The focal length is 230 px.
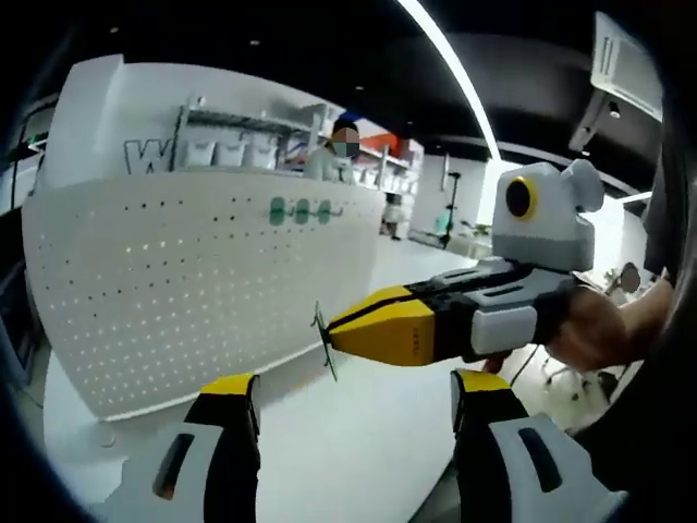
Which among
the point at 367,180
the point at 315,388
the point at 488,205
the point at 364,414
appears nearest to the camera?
the point at 364,414

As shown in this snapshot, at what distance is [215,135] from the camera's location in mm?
1952

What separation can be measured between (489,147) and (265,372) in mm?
5147

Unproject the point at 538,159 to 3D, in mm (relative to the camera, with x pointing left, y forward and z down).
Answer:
(-4135, 3472, -2370)

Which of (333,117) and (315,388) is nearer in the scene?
(315,388)

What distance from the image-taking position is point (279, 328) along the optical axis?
1.384 ft

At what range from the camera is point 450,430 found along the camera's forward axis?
1.038 feet

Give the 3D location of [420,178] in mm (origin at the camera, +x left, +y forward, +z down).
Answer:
(-1633, 5069, -2100)

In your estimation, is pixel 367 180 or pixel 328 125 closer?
pixel 328 125

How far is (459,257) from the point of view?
1.73 metres

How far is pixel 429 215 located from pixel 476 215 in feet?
3.61

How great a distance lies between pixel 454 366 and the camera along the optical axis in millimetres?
499

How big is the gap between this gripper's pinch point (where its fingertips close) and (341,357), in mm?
413

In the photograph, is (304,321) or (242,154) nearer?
(304,321)

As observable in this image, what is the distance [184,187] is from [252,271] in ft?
0.55

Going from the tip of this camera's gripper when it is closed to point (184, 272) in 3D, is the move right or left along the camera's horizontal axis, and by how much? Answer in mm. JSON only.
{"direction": "left", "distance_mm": 225}

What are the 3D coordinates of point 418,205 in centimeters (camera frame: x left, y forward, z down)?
(-154.5, 511.1, -141.9)

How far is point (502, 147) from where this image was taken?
3551mm

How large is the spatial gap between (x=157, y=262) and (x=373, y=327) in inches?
11.33

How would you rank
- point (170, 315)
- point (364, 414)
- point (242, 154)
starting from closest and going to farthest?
point (170, 315) → point (364, 414) → point (242, 154)

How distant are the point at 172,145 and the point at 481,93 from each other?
12.660 feet

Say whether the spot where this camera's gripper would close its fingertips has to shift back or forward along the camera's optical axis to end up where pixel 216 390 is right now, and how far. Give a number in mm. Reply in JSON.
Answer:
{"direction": "back", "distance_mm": 45}

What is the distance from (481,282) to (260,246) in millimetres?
313

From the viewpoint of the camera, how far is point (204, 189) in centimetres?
24.4

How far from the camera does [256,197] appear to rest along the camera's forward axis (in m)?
0.31

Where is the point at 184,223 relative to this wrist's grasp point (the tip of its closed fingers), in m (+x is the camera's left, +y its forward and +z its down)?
(0.212, 0.112, -0.105)

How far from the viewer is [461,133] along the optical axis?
146.05 inches
